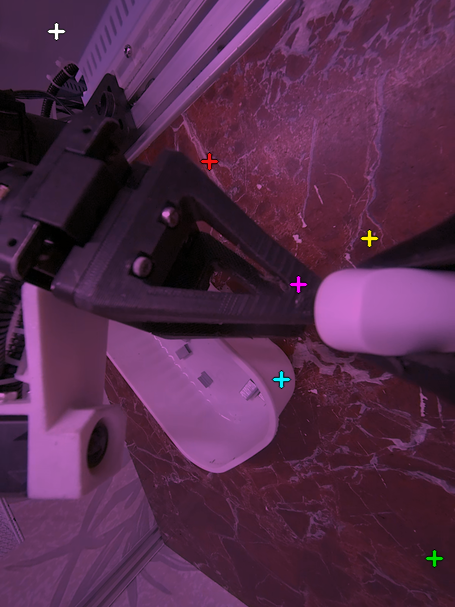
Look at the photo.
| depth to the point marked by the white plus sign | 32 centimeters. |
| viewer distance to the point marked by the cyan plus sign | 22 centimeters. |
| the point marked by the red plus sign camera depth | 25 centimeters. |
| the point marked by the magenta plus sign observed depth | 10 centimeters. |
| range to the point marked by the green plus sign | 22 centimeters. |
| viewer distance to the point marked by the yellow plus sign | 18 centimeters. |
